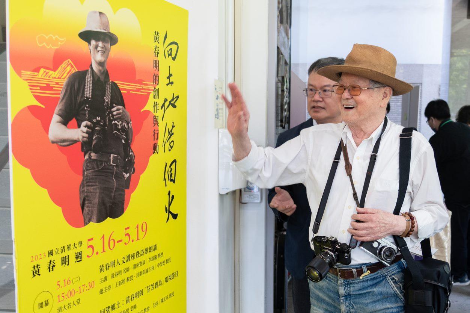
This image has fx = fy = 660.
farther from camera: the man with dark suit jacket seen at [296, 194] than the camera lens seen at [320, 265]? Yep.
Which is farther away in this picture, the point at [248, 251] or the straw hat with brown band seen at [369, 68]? The point at [248, 251].
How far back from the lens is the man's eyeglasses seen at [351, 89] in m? 2.05 m.
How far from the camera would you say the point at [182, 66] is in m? 2.02 m.
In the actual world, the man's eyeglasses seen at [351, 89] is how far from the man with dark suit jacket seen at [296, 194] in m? 0.48 m.
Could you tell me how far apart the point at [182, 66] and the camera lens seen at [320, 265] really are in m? 0.74 m.
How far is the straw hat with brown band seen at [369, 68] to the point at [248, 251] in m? 0.91 m.
